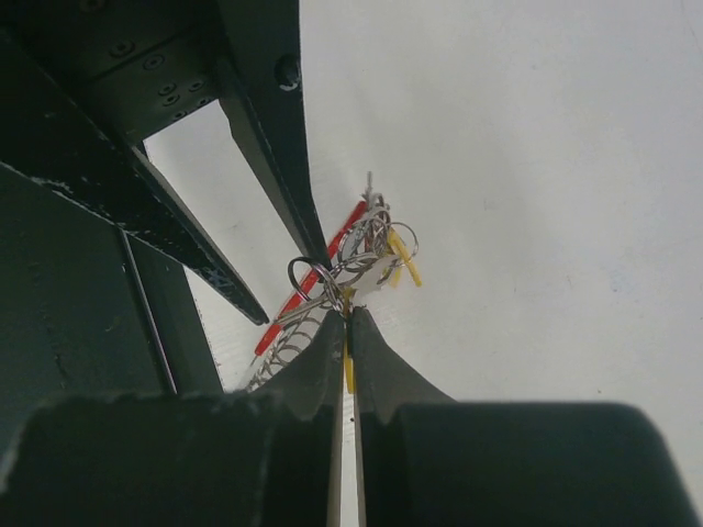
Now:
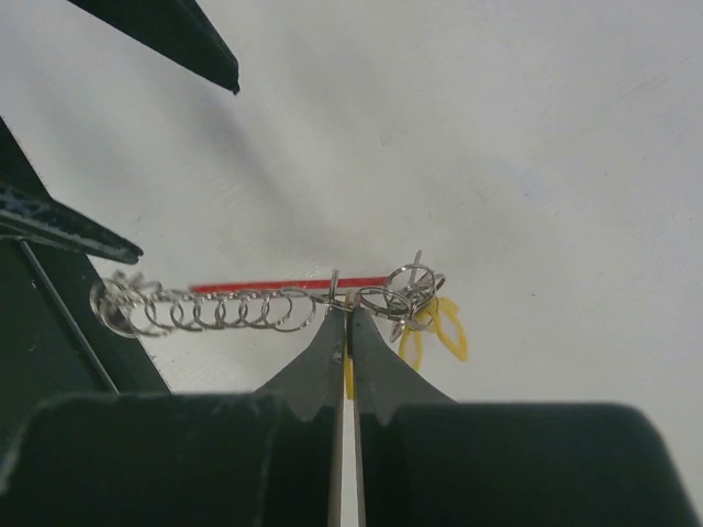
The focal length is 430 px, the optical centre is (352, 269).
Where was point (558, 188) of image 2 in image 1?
[646, 291]
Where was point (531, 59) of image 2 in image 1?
[649, 156]
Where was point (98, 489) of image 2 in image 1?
on the gripper
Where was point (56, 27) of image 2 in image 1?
hidden
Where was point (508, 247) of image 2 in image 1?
[582, 339]
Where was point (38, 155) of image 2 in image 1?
[155, 145]
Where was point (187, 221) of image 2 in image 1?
[279, 241]
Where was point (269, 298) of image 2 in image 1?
hidden
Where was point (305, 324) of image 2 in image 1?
hidden
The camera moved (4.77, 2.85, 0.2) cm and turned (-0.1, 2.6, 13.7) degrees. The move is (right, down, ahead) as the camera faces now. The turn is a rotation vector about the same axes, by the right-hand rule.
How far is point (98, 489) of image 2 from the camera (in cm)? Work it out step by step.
Match in image 1: it moves with the camera, so can't triangulate
Estimated depth ≈ 3.0 cm
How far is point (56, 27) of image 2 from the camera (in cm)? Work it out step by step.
Match in image 1: hidden, so can't triangulate
Estimated depth ≈ 31.1 cm
